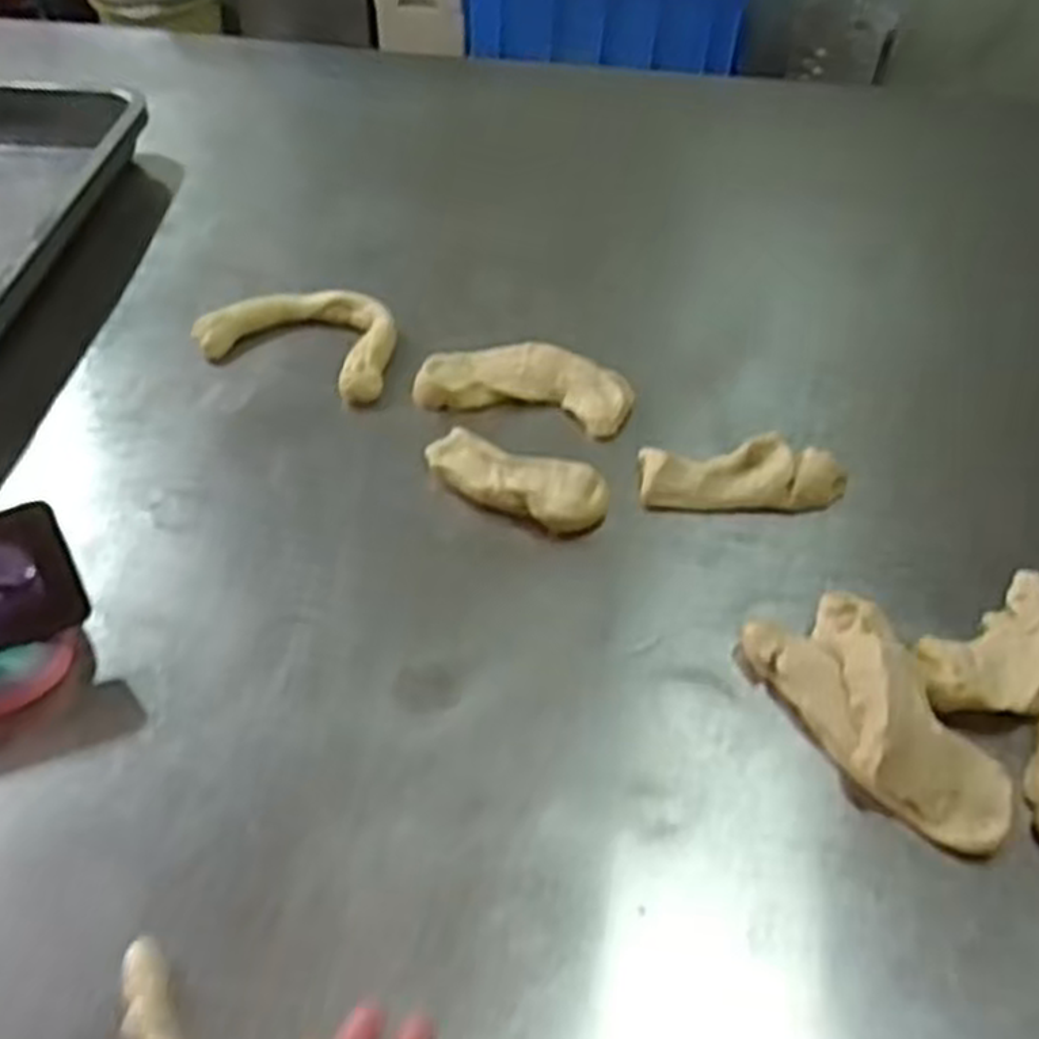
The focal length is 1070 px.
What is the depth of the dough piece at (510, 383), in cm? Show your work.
Endpoints: (422, 363), (634, 403)
Actual span ≈ 15.3 cm
Span in the image = sqrt((634 - 422)^2 + (403 - 363)^2) = 216 px
Depth = focal length * actual span / span in the image = 1070 * 15.3 / 216 = 75.8 cm
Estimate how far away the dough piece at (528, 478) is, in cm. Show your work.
Endpoints: (424, 455), (608, 509)
Actual span ≈ 12.3 cm
Span in the image = sqrt((608 - 424)^2 + (509 - 455)^2) = 192 px
Depth = focal length * actual span / span in the image = 1070 * 12.3 / 192 = 68.5 cm
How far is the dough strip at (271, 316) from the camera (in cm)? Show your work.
Endpoints: (195, 320), (384, 379)
Actual span ≈ 14.9 cm
Span in the image = sqrt((384 - 195)^2 + (379 - 320)^2) = 198 px
Depth = focal length * actual span / span in the image = 1070 * 14.9 / 198 = 80.5 cm
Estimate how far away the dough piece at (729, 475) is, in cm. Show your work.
Endpoints: (639, 472), (845, 472)
Actual span ≈ 13.1 cm
Span in the image = 845 - 639 = 206 px
Depth = focal length * actual span / span in the image = 1070 * 13.1 / 206 = 68.0 cm
